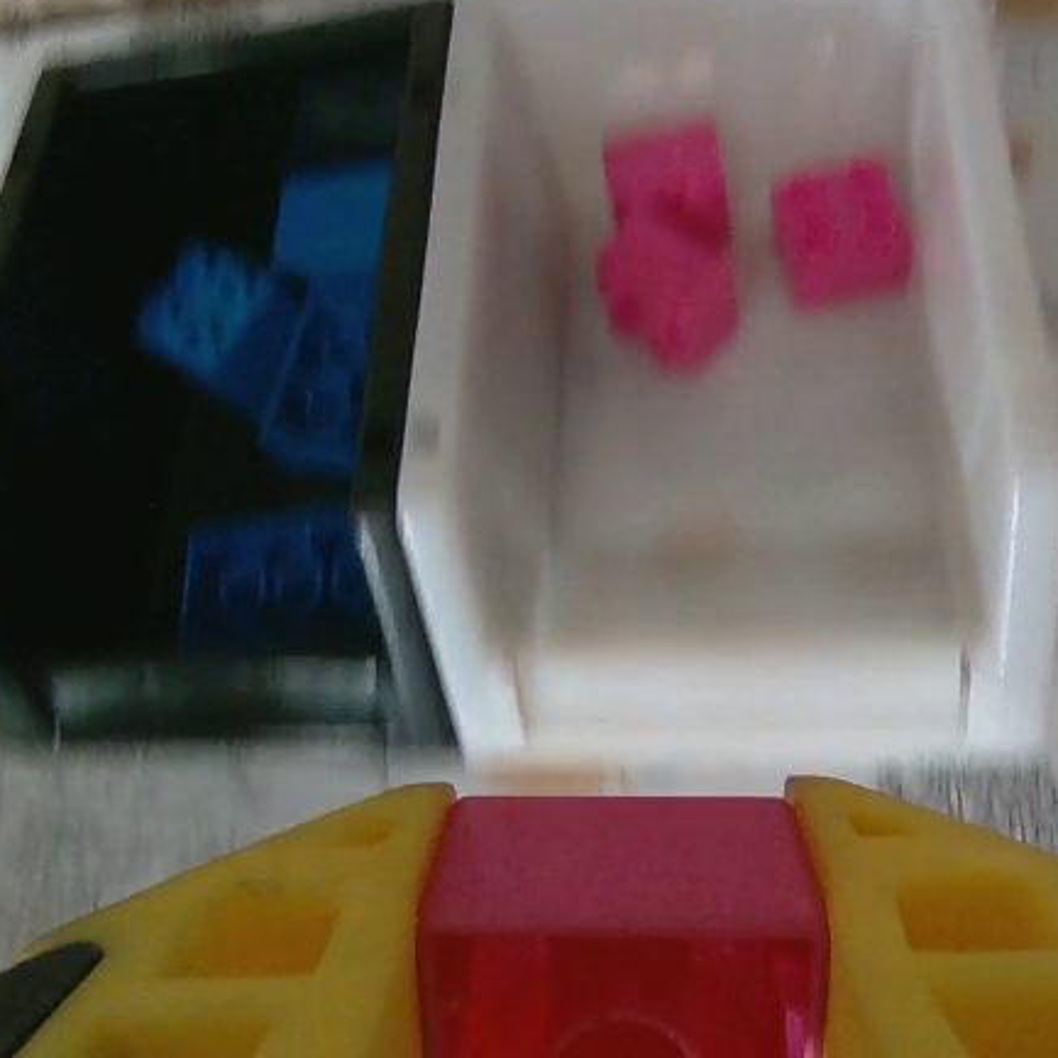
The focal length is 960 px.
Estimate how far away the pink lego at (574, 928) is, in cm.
6.8
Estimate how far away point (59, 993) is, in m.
0.058
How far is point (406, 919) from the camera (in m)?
0.066
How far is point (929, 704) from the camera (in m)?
0.188
